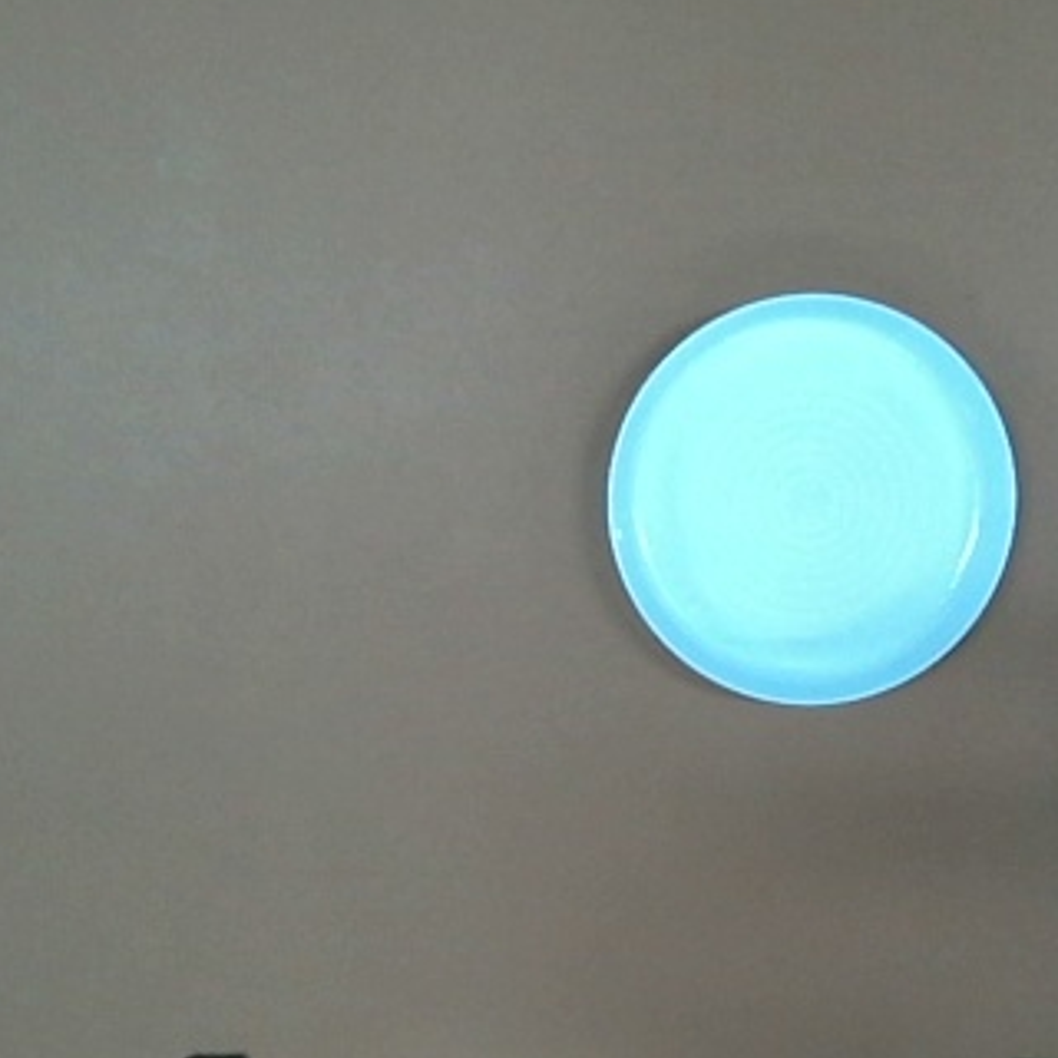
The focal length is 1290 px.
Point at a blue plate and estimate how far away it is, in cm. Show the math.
Pixel: (814, 471)
Opposite edges: (813, 295), (813, 702)
Span in the image = 702 - 295 = 407 px
Physical span ≈ 18.5 cm
Distance = focal length · physical span / span in the image = 1290 · 18.5 / 407 = 58.6 cm
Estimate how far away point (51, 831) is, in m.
0.61
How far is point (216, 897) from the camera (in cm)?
61.4
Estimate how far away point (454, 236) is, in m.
0.58
